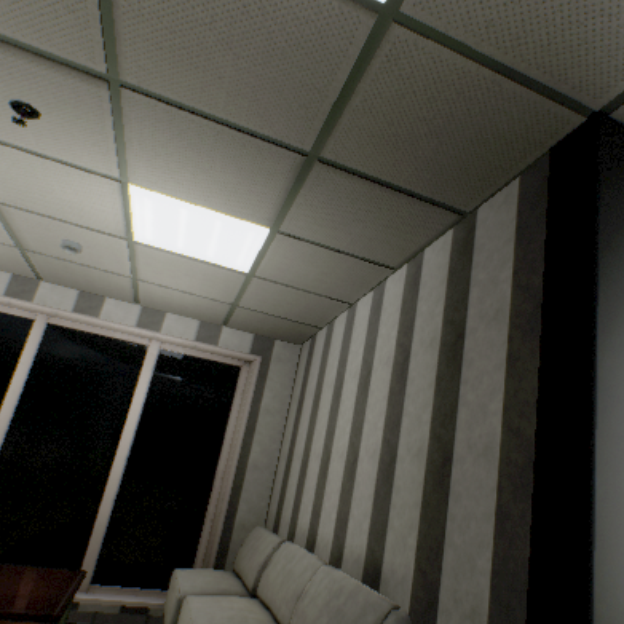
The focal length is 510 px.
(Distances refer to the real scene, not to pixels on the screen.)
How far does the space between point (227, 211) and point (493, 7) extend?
2254 mm

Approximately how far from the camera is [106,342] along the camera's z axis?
6.30m

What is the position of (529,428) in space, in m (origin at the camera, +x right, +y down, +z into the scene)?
(0.89, 0.48, 1.98)

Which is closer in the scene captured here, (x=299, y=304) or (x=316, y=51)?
(x=316, y=51)

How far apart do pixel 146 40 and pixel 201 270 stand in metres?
2.62

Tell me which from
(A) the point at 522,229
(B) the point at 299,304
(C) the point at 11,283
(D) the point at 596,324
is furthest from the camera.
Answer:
(C) the point at 11,283

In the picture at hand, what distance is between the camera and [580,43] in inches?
70.3

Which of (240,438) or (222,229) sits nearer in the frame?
(222,229)

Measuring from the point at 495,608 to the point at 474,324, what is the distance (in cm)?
132

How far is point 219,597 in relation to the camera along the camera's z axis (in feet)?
14.3

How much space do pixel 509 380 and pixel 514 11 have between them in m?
1.45

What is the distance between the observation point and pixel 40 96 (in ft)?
9.39

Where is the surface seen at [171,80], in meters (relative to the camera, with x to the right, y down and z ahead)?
(-0.63, -1.08, 2.51)

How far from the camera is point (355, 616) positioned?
9.09ft

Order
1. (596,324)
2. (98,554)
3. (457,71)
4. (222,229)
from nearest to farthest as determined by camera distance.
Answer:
(596,324), (457,71), (222,229), (98,554)

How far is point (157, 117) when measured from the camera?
280 cm

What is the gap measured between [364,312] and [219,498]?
307 centimetres

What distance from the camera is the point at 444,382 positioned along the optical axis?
277 centimetres

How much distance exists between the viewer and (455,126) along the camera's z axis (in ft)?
7.66

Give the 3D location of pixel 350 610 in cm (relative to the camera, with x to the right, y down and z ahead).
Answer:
(23, 170, 286)

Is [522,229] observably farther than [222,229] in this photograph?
No

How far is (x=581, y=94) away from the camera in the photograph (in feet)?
6.53

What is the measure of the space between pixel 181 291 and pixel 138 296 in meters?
0.75
